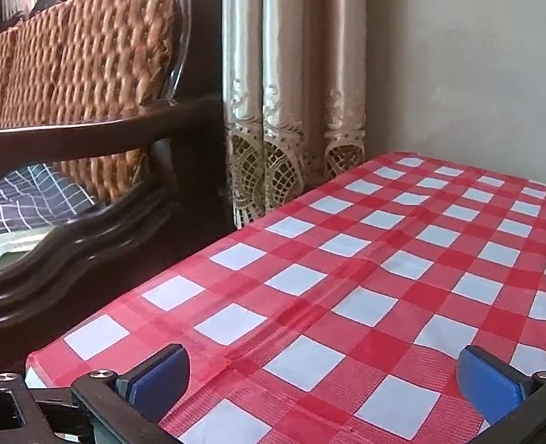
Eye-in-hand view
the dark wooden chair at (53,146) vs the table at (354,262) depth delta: 165 mm.
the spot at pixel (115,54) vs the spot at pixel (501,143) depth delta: 220 mm.
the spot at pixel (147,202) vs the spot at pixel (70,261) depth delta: 108 mm.
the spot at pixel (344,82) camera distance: 587 mm.
